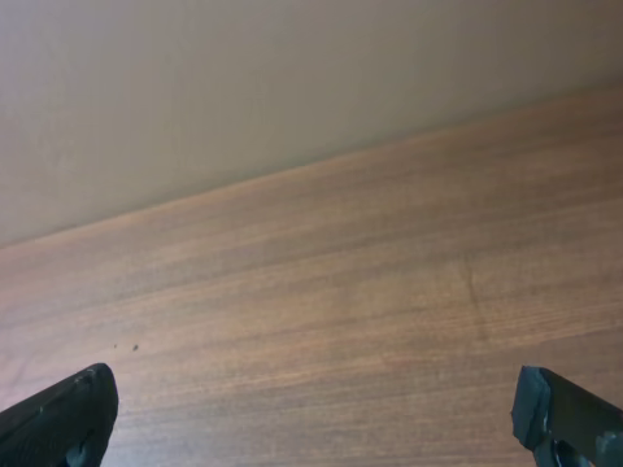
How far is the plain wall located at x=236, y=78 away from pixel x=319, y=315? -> The distance is about 0.371 m.
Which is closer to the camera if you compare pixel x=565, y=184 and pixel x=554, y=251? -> Pixel x=554, y=251 is closer to the camera.
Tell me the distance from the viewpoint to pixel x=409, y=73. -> Close to 0.565 m.
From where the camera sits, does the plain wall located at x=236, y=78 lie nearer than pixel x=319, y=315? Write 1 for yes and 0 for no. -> 0
